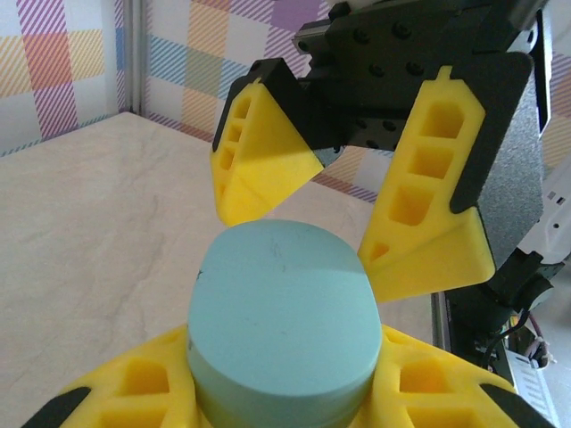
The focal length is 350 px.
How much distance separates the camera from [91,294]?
392 mm

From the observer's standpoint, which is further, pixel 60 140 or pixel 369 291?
pixel 60 140

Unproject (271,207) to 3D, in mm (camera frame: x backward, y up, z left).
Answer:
(-168, 4, 4)

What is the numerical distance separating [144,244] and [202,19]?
20.22 inches

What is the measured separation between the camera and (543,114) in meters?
0.10

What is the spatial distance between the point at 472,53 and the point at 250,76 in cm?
9.8

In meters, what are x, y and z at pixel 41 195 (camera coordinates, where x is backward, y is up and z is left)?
(-0.505, 0.028, 0.348)

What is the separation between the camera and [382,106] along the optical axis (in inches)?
6.01

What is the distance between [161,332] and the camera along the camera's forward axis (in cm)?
37.5

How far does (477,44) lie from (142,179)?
22.95 inches

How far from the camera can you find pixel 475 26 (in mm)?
90

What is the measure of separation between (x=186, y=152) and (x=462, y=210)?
68.6 cm

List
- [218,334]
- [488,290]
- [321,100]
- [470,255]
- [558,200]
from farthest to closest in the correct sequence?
[488,290] → [558,200] → [321,100] → [470,255] → [218,334]

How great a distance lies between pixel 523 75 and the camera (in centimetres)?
7.8

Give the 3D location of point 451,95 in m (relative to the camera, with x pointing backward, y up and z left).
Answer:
(-0.089, 0.031, -0.044)

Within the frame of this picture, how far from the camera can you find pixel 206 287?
72 mm

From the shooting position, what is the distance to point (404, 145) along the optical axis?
9.6 centimetres

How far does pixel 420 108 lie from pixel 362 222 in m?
0.57

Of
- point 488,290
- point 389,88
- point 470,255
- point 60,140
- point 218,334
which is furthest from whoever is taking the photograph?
point 60,140

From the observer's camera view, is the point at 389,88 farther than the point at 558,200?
No

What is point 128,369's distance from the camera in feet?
0.22

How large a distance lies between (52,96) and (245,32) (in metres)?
0.39

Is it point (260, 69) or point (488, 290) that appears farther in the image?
point (488, 290)
